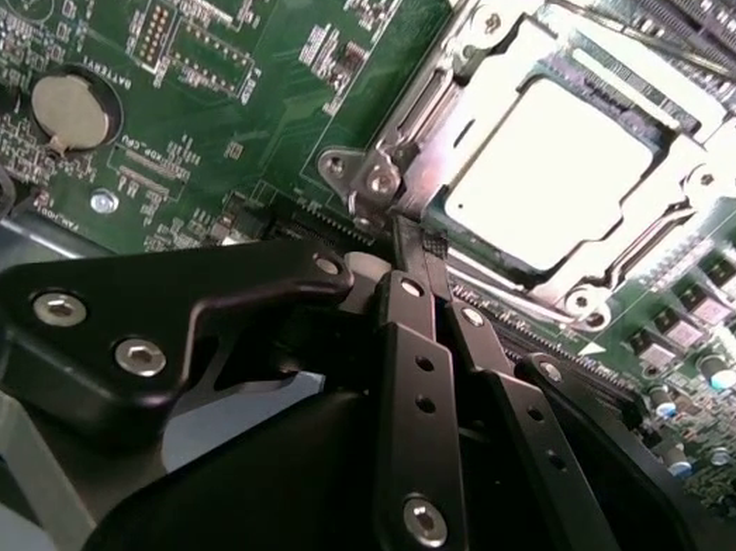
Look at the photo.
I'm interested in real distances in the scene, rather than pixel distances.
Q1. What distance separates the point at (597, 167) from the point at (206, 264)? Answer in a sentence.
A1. The direct distance between the point at (597, 167) and the point at (206, 264) works out to 10.1cm.

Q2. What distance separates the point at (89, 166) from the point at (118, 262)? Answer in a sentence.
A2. The direct distance between the point at (89, 166) and the point at (118, 262) works out to 8.9cm.

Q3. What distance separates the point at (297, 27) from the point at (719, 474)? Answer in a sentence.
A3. The direct distance between the point at (297, 27) and the point at (719, 474) works out to 21.8cm.

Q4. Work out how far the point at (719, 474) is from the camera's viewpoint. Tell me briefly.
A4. The depth of the point at (719, 474) is 21.1cm.

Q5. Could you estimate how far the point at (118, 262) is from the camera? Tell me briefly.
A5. The point at (118, 262) is at a depth of 8.5cm.

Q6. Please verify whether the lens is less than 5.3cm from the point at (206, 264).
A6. no

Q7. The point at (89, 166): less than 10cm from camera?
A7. no

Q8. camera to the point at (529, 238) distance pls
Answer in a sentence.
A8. The camera sees the point at (529, 238) at a depth of 15.3cm.

